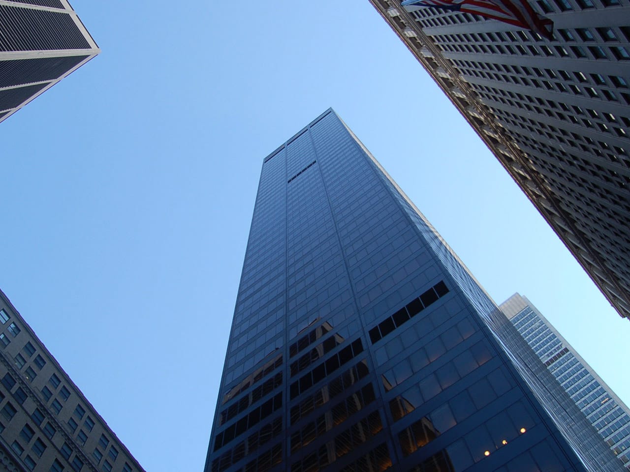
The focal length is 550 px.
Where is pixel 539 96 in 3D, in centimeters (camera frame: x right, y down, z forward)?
(2201, -1374, 5509)

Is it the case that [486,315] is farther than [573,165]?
No

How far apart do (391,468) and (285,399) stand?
18.7m

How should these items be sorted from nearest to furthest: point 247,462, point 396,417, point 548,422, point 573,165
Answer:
point 548,422 < point 396,417 < point 247,462 < point 573,165

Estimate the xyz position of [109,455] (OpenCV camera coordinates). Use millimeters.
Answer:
(-25055, 26735, 65183)

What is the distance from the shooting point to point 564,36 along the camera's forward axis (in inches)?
1712

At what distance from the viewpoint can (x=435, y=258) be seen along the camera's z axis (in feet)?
196

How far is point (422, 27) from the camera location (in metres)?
78.2

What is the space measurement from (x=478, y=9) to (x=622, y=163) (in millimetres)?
24502

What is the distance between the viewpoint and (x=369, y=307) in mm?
59613

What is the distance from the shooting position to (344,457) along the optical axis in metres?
43.7

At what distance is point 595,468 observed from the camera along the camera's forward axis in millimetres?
37294

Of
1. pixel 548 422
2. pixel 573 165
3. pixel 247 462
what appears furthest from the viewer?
pixel 573 165

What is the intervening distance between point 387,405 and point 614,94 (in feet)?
99.0

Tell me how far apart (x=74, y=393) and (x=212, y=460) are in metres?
20.9

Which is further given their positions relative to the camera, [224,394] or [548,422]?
[224,394]

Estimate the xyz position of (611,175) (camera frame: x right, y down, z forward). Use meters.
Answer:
(29.38, -6.04, 56.07)

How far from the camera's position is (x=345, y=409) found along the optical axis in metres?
48.2

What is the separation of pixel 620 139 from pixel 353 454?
34.4 m

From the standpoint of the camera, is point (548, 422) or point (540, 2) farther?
point (540, 2)

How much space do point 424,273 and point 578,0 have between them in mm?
28447

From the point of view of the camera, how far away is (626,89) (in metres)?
41.3

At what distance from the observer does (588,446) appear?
2179 inches
